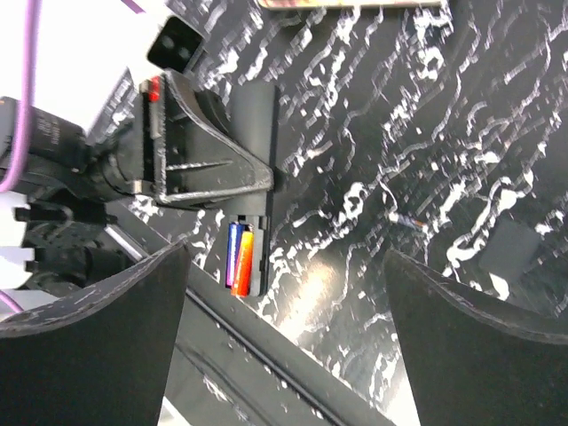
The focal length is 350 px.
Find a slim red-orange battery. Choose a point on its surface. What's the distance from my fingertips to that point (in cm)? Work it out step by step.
Where the fingertips would meet: pixel (283, 262), depth ≈ 14.9 cm
Slim red-orange battery: pixel (241, 284), depth ≈ 23.1 cm
Ahead = object depth − fingertip depth = 23.1 − 14.9 = 8.2 cm
Right of the fingertips ≈ -2.9 cm
Down from the fingertips ≈ 2.6 cm
Straight-line distance = √(ahead² + right² + down²) = √(8.2² + (-2.9)² + 2.6²) = 9.1 cm
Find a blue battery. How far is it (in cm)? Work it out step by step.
Position in the image: (235, 228)
Edge pixels: (233, 284), (238, 223)
Size in the image = √((238 − 233)² + (284 − 223)²) = 61 px
Real size ≈ 4.2 cm
Distance from the camera = focal length × real size ÷ size in the image = 350 × 4.2 ÷ 61 = 24.1 cm
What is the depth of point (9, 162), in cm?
24.1
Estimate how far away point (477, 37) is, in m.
0.406
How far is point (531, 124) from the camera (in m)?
0.360
